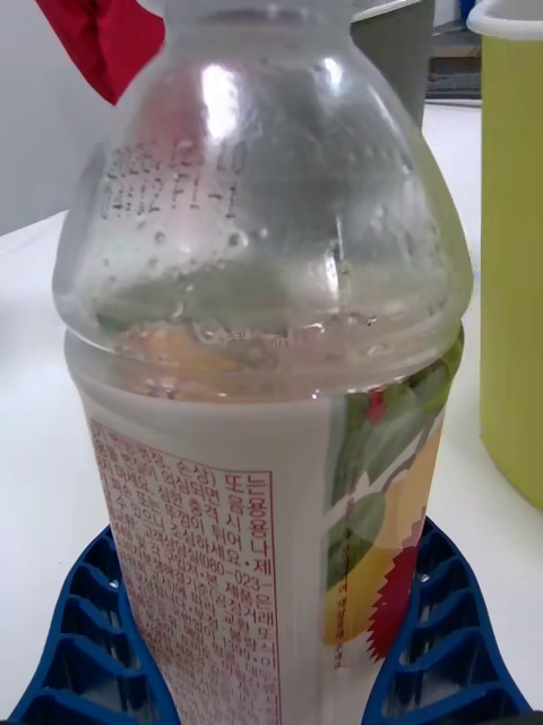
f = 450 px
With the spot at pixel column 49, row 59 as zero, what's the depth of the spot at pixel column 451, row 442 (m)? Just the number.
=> -0.977
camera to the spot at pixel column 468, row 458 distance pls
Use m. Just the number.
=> 0.287
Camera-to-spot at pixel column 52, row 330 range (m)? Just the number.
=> 0.508
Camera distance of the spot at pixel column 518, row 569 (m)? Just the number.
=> 0.230
